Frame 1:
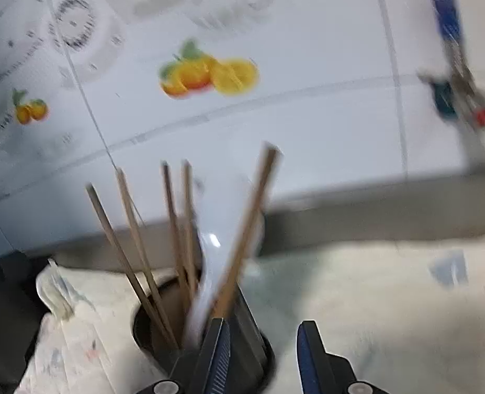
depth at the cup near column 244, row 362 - 249 millimetres
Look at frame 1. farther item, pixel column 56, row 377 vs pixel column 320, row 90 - pixel column 56, row 377
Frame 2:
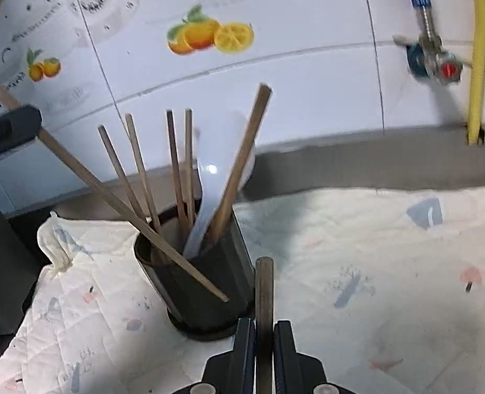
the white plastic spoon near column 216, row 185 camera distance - 308 millimetres
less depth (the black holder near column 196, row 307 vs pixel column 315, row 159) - the black holder near column 196, row 307
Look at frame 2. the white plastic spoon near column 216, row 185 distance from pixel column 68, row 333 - 291 millimetres
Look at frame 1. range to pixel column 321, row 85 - 292 millimetres
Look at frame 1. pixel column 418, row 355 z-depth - 245 millimetres
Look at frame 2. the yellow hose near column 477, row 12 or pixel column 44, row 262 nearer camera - the yellow hose near column 477, row 12
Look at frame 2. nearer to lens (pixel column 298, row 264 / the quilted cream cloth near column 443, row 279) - the quilted cream cloth near column 443, row 279
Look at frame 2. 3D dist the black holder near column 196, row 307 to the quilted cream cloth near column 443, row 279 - 255 millimetres
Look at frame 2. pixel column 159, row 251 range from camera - 316 millimetres
